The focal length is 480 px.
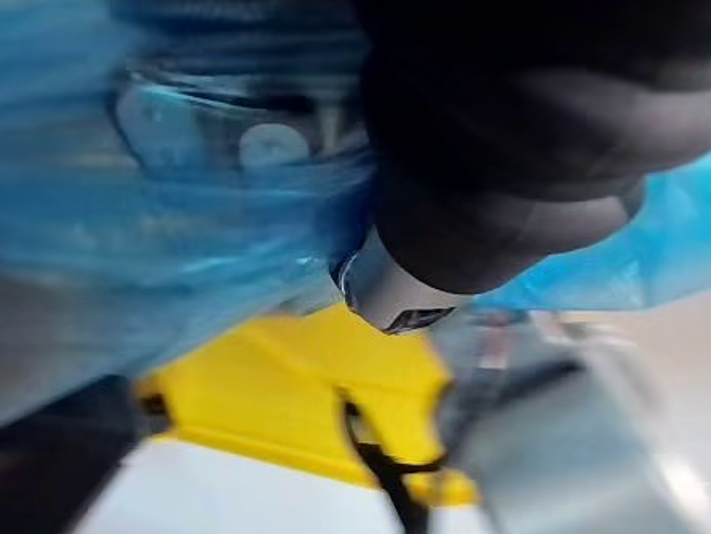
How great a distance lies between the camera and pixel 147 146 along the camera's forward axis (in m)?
0.100

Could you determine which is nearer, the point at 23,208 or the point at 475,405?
the point at 23,208

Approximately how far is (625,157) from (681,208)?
59 mm

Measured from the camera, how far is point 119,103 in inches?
3.75

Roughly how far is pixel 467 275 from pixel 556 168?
35mm

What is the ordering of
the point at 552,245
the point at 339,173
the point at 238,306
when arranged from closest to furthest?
the point at 552,245 < the point at 339,173 < the point at 238,306

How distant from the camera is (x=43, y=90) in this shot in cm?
9.4

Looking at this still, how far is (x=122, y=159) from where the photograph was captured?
0.335 feet

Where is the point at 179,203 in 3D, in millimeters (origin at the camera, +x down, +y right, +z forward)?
(-14, -38, 107)

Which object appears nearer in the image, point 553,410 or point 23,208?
point 23,208

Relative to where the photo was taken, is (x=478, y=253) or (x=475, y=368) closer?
(x=478, y=253)

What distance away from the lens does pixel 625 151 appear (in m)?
0.058

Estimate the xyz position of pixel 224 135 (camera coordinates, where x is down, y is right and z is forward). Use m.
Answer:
(-0.026, -0.026, 0.097)

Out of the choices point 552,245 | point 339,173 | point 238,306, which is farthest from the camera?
point 238,306

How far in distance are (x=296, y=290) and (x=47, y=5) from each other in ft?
0.262

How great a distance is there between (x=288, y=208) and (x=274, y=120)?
1.9 centimetres

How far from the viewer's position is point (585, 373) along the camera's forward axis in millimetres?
154

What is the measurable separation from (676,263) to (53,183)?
0.145 m

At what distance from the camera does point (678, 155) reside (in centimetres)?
6.4

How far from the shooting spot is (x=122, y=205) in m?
0.107

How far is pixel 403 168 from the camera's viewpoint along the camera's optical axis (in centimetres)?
7.5

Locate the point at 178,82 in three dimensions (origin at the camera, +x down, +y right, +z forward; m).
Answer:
(-0.035, -0.033, 0.092)

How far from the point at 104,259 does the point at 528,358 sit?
12.6cm
